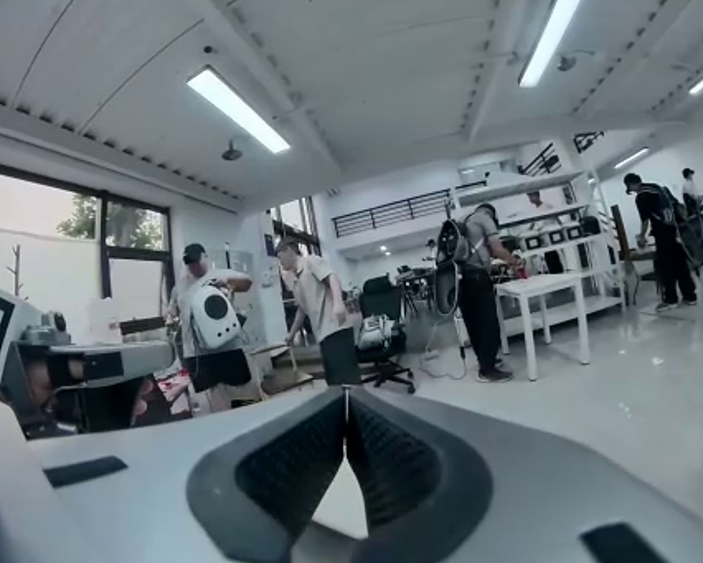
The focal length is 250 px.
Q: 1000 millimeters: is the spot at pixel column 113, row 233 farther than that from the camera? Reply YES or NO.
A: YES
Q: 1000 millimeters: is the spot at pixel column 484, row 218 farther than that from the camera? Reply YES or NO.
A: YES
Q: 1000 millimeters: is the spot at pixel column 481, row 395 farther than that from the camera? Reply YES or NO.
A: YES
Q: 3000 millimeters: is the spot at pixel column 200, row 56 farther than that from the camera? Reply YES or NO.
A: NO
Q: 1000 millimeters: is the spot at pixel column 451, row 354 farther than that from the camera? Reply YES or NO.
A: YES
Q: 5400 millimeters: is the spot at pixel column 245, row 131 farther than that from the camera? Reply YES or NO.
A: NO
